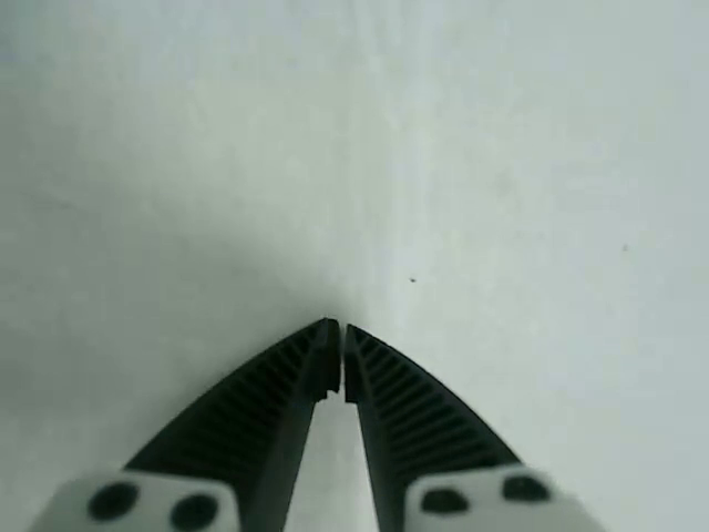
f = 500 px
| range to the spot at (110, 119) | 0.11 m |
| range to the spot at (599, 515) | 0.14 m |
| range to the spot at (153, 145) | 0.11 m |
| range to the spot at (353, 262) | 0.12 m |
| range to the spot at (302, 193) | 0.12 m |
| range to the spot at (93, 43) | 0.11 m |
